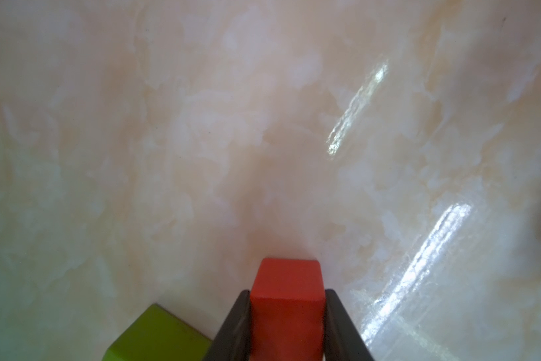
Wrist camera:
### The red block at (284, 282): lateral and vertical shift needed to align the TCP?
Left: 0.1 cm and up: 1.1 cm

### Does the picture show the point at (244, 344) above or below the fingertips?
Below

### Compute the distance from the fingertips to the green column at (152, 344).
6.9 cm

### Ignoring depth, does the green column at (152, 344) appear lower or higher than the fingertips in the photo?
Lower

